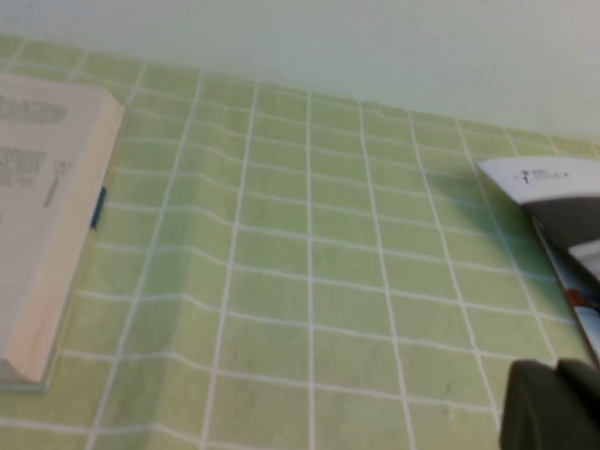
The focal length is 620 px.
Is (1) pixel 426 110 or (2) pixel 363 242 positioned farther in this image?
(1) pixel 426 110

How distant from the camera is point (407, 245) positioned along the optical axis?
41.4 centimetres

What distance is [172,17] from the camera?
52.3 centimetres

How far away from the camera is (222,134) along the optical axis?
1.534ft

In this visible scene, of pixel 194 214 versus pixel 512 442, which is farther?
pixel 194 214

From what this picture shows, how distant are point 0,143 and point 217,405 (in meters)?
0.214

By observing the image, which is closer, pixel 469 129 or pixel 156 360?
pixel 156 360

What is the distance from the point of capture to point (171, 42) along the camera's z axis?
0.536 m

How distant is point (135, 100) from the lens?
1.577ft

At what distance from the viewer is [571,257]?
1.340 ft

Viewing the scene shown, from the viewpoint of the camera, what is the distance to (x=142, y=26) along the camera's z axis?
52.7cm

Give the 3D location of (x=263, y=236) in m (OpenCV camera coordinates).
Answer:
(-0.023, 0.007, 0.383)

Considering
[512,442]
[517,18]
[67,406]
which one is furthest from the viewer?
[517,18]

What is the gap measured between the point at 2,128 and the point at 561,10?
453mm

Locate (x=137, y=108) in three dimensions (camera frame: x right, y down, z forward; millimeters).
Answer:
(-123, -88, 472)

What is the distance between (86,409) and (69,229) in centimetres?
10.9

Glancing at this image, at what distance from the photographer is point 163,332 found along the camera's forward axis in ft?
0.973

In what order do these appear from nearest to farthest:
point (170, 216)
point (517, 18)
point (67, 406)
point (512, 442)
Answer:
point (512, 442) → point (67, 406) → point (170, 216) → point (517, 18)

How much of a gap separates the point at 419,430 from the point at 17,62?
405 mm

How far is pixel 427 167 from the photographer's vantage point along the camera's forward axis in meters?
0.509

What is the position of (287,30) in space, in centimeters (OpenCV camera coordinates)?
(-1.0, -16.7, 53.5)

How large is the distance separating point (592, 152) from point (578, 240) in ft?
0.785

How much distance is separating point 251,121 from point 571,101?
320mm
